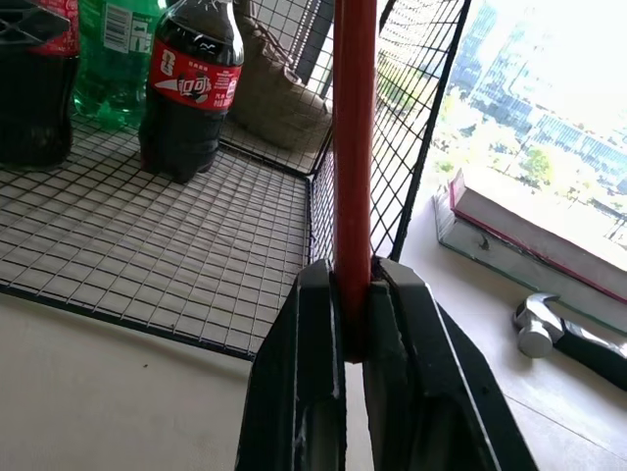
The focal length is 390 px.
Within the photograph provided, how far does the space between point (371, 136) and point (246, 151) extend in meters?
0.322

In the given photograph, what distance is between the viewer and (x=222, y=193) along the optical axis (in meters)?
0.309

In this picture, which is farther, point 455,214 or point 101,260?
point 455,214

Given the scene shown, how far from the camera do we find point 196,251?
238 mm

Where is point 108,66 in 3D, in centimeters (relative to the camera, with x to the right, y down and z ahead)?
(-14.7, -12.5, 28.1)

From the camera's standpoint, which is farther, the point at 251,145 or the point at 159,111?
the point at 251,145

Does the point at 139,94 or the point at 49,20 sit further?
the point at 139,94

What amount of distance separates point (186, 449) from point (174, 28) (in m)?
0.234

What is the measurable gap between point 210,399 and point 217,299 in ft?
0.198

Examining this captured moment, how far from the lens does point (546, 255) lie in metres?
0.403

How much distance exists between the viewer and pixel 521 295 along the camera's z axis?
1.288 feet

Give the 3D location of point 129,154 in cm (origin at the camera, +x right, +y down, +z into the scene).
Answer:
(-13.8, -6.3, 29.7)

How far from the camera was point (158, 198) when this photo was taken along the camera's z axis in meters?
0.268

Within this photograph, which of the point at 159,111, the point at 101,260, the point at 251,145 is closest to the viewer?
the point at 101,260

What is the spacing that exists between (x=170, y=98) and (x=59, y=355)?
170 mm

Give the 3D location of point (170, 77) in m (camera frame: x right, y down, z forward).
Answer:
(-0.088, -0.102, 0.245)

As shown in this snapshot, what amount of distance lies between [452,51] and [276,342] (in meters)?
0.154

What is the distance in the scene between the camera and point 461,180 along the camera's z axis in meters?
0.442

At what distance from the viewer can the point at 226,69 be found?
0.251 metres

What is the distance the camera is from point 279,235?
0.292 metres

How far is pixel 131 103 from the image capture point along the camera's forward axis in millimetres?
301

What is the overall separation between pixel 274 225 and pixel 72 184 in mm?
139

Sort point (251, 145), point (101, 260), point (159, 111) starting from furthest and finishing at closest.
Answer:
point (251, 145)
point (159, 111)
point (101, 260)
